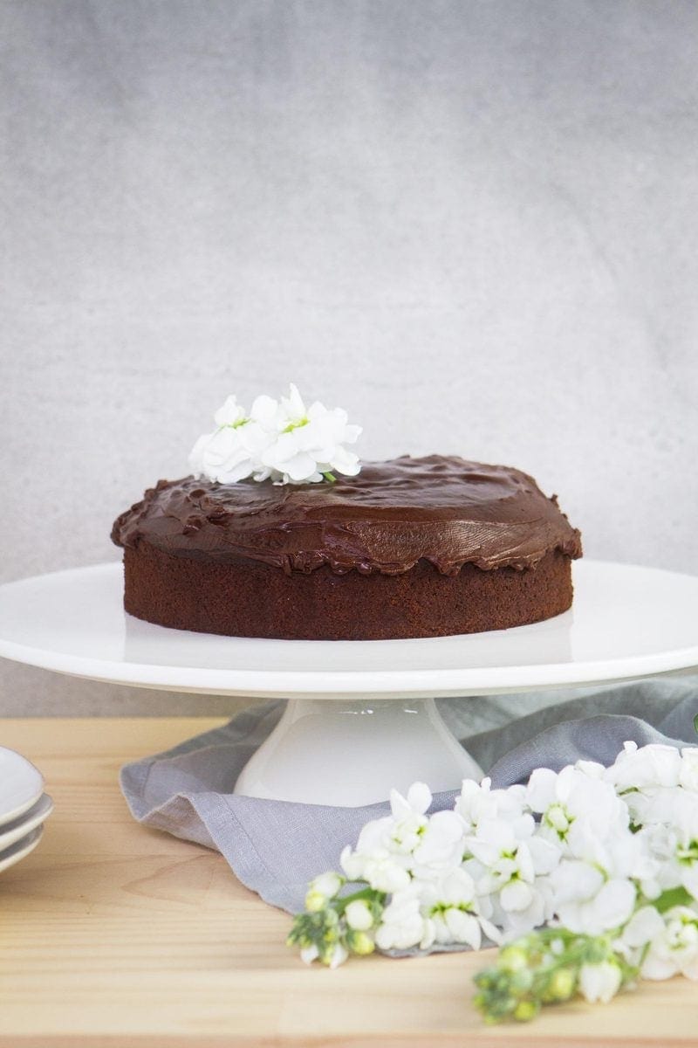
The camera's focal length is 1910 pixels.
the chocolate cake at pixel <351, 552> size along longest axis ... 20 cm.
physical length of the white flower bouquet at pixel <276, 442> ... 8 cm.
